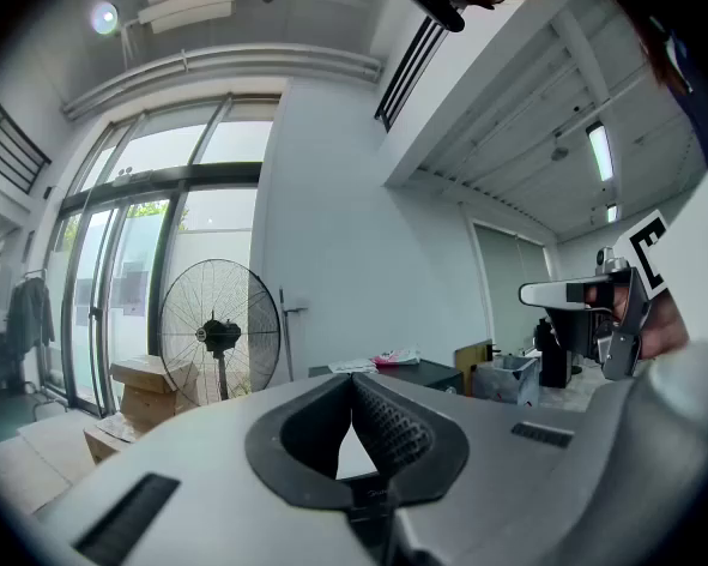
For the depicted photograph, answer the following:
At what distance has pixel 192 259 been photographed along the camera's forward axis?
1367 mm

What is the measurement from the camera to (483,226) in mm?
2376

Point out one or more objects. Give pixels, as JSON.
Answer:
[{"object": "standing fan", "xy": [218, 331]}]

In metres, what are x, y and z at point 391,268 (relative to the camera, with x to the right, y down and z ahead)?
(0.334, -0.136, 1.606)

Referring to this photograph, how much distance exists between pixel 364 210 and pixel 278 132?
53.71 inches

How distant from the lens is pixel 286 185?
1.47 meters

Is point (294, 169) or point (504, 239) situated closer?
point (294, 169)

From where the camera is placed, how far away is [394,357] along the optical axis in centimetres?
87.7

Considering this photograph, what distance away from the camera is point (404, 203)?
1857 millimetres

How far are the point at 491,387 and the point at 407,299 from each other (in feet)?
3.91

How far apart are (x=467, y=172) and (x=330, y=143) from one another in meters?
1.84

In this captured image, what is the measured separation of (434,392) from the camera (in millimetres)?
77

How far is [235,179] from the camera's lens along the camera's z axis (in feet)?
5.24

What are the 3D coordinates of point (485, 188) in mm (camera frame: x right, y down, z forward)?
(2051, -1466, 2279)

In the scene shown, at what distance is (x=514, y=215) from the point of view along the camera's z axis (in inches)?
103.47

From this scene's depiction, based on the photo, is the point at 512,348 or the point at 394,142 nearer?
the point at 394,142

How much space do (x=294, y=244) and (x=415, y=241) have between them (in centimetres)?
117.4
